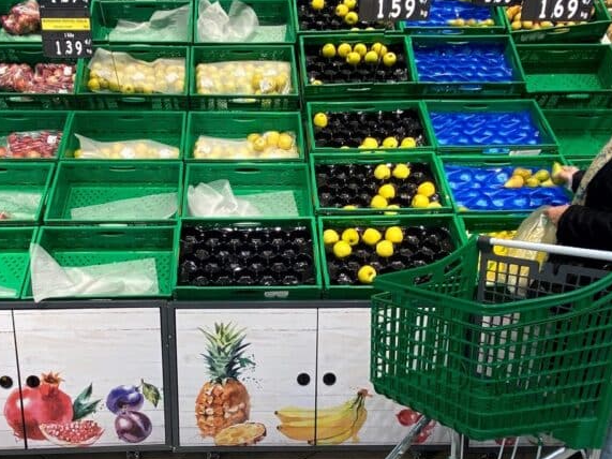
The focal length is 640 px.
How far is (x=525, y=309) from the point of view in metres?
1.85

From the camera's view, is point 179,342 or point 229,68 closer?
point 179,342

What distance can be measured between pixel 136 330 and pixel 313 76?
188 cm

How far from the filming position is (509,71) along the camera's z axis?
13.1ft

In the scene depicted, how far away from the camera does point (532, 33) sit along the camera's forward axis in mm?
4172

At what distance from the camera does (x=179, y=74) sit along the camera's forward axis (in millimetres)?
3899

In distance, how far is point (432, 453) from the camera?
3.14m

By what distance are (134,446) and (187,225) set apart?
1092 mm

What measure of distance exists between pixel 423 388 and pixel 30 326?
1.75 m

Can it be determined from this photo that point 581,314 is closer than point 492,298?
Yes

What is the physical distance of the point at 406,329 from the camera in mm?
2061

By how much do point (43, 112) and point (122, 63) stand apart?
58 cm

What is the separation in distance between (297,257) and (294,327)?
0.35m

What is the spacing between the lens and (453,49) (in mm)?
4164

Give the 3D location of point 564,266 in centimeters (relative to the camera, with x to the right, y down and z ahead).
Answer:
(83, 12, 213)

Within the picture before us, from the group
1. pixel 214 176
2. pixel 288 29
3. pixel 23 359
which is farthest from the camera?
pixel 288 29

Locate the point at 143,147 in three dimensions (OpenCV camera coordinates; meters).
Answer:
(-0.94, -0.47, 3.62)

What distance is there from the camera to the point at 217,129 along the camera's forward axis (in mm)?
3816

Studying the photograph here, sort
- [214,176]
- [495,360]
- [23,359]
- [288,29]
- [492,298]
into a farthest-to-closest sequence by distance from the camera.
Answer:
1. [288,29]
2. [214,176]
3. [23,359]
4. [492,298]
5. [495,360]

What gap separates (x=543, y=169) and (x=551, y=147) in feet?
0.45

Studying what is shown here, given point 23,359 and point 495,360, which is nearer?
point 495,360

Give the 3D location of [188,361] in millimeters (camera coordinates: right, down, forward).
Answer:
(-544, 609, 2870)

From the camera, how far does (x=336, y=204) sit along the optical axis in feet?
10.8
